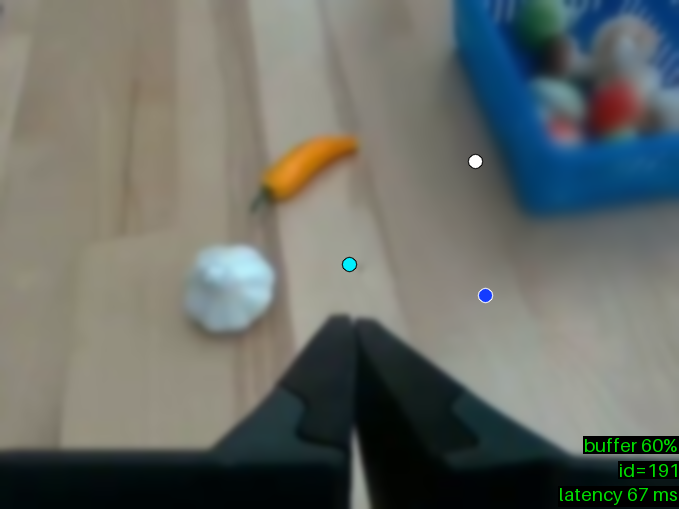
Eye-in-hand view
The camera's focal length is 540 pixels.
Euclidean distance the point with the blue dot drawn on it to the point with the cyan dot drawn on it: 5.7cm
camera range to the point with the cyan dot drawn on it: 23.5cm
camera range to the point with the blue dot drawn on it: 22.5cm
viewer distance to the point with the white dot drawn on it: 26.2cm
